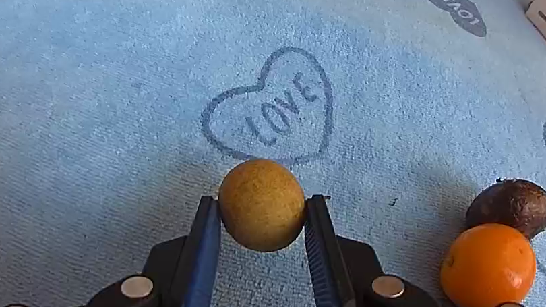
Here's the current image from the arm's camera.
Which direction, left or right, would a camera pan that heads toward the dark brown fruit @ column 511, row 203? Right
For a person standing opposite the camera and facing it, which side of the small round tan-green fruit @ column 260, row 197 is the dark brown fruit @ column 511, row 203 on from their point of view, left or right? Left
